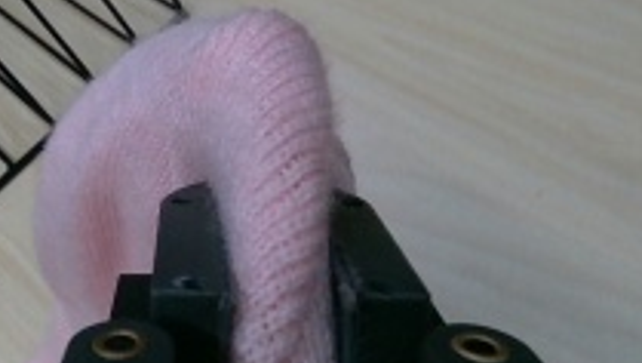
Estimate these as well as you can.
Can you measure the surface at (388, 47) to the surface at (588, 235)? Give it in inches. 4.8 inches.
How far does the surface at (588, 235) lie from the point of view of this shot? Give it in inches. 10.6 inches.
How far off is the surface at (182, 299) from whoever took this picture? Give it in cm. 7.3 centimeters.
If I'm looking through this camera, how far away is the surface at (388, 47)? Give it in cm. 33.1 centimeters.
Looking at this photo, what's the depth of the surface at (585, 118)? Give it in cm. 29.6 centimeters.
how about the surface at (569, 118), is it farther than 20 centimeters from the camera Yes.
